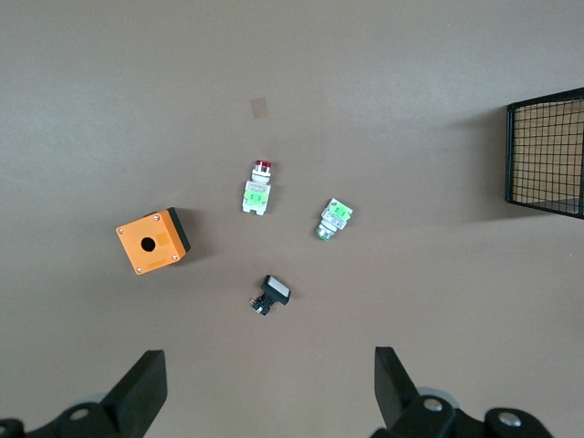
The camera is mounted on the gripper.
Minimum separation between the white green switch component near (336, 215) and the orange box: 20.1 cm
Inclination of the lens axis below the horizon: 79°
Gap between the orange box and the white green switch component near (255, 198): 9.9 cm
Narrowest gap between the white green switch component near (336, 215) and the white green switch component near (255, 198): 8.6 cm
